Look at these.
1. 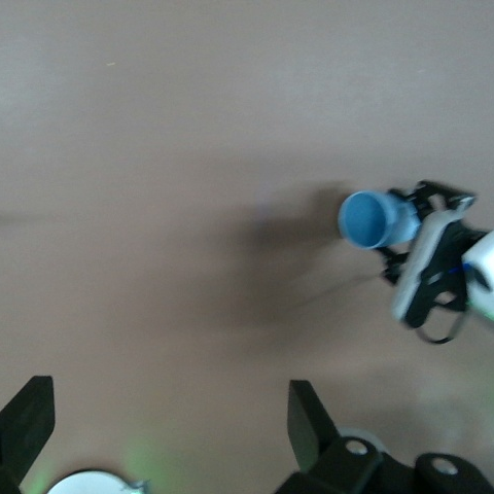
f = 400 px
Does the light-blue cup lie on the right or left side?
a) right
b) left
a

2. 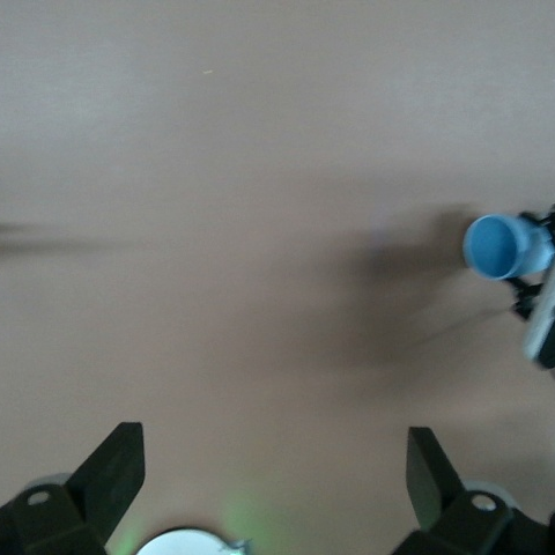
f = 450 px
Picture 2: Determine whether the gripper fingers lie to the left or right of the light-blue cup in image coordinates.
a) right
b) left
b

